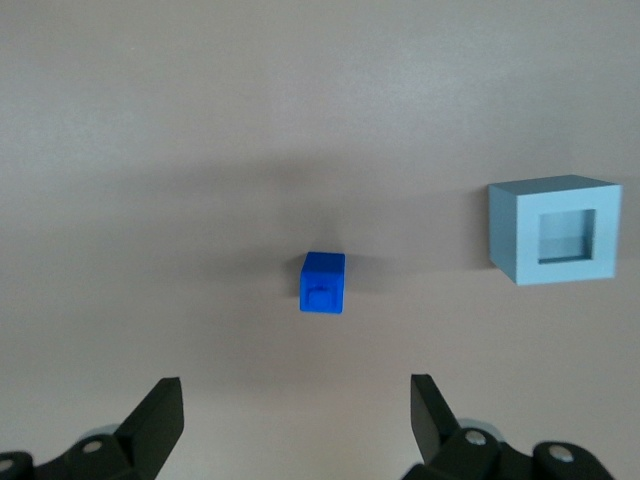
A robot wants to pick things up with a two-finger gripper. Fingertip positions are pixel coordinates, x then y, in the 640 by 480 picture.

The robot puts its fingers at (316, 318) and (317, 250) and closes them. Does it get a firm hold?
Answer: Yes

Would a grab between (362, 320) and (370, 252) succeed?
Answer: No

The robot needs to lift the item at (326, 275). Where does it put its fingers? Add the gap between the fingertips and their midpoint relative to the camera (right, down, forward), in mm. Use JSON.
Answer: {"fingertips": [[292, 283], [353, 286]], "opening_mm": 66, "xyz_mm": [-2, 49, 423]}

